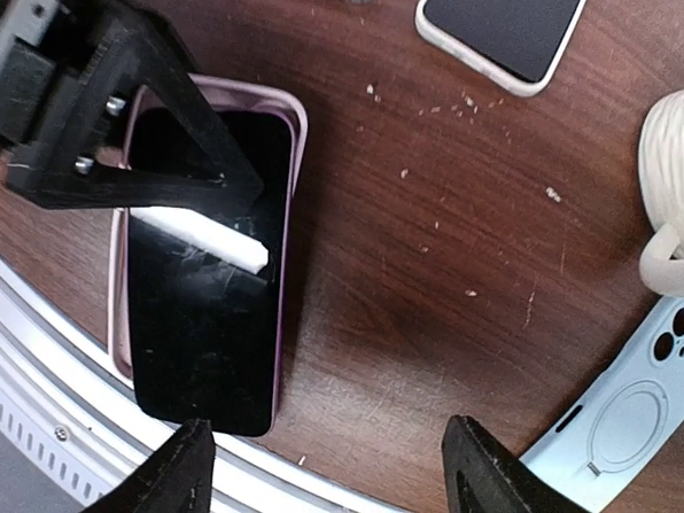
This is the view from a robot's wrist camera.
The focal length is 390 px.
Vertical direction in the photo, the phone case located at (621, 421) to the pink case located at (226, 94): up.
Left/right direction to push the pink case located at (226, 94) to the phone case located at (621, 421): right.
